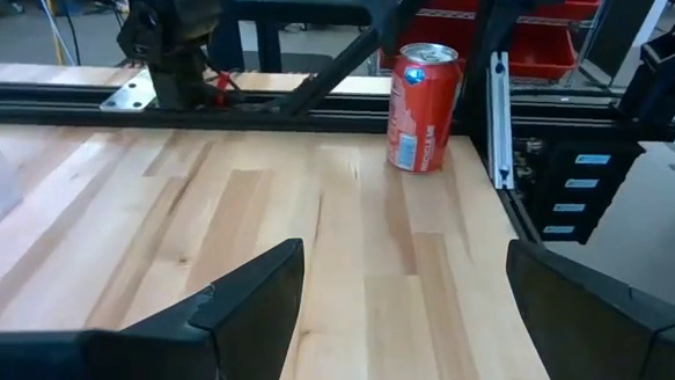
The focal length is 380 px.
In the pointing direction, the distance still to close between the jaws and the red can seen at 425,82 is 25.3 cm.
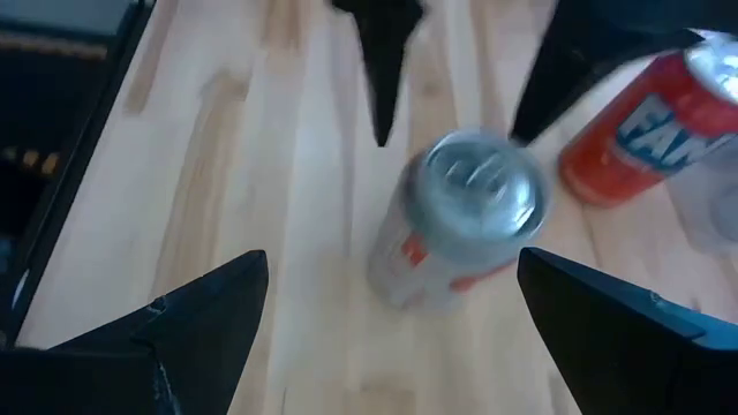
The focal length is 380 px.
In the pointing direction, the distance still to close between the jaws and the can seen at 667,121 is 12.7 cm.
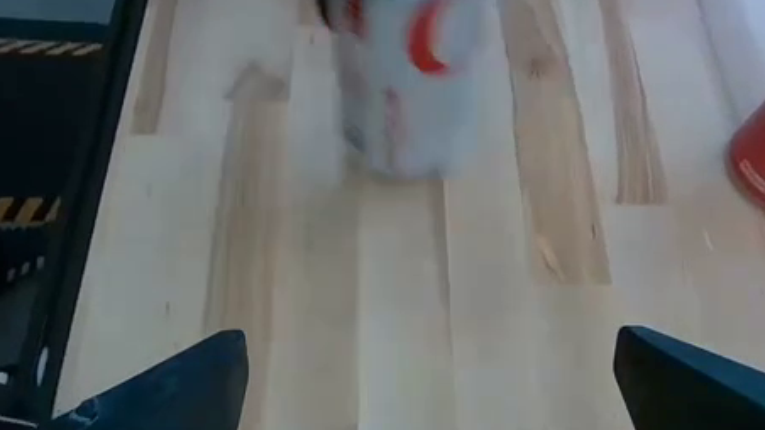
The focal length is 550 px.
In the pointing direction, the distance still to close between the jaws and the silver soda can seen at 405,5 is 13.5 cm.
